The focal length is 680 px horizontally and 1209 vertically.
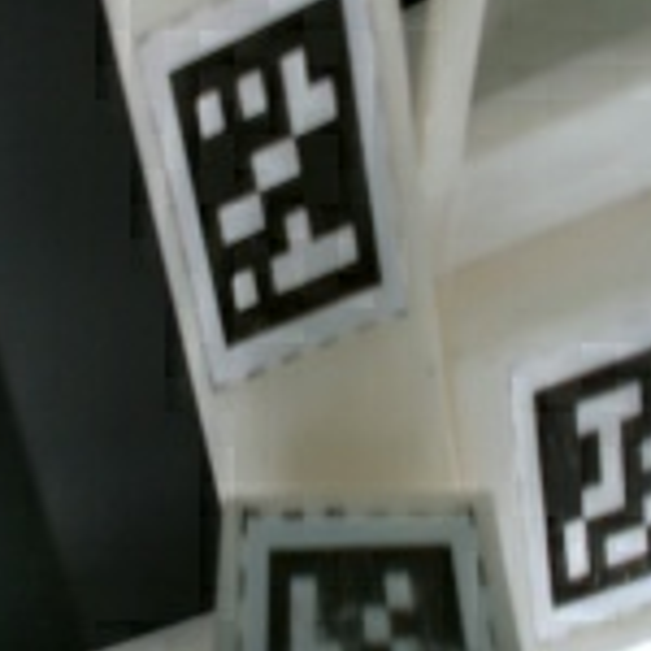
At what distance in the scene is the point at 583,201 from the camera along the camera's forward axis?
8.8 cm

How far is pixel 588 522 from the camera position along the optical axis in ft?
0.299

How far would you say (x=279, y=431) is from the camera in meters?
0.088

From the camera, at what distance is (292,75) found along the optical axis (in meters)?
0.077

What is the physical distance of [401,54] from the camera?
0.249 feet

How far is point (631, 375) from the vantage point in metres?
0.085

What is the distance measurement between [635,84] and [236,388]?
0.053 meters

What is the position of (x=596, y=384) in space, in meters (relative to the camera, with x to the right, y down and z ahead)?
(0.034, 0.004, 0.086)

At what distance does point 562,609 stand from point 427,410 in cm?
2.6

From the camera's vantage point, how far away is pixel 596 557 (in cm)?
9.2

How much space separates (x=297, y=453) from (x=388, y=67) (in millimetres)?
30

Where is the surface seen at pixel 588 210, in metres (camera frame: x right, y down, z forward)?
(0.033, -0.008, 0.088)

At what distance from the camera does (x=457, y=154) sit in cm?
8.7

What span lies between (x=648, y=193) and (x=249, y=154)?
5.0 cm

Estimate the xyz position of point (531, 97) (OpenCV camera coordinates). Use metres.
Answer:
(0.027, -0.017, 0.090)

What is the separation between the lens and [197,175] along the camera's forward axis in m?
0.080
